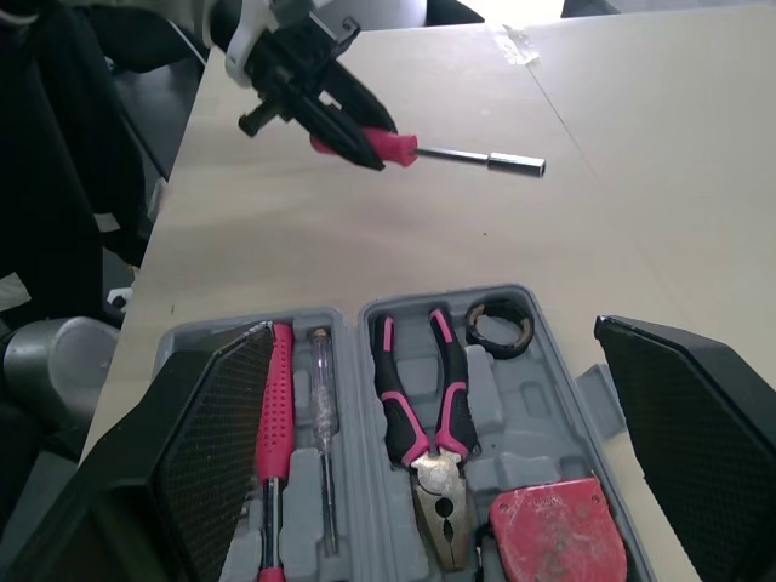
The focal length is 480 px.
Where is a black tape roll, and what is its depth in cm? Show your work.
Location: (505, 309)
Edge pixels: (466, 329), (532, 329)
Span in pixels = 532 - 466 = 66 px
True span ≈ 4.3 cm
Depth = focal length × true span / span in pixels = 480 × 4.3 / 66 = 31.3 cm
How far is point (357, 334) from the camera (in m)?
0.302
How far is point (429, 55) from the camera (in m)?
0.644
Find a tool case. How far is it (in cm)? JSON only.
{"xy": [542, 421], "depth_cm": 27.3}
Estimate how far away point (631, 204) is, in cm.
43.3
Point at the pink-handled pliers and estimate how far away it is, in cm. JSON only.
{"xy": [443, 509], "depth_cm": 23.4}
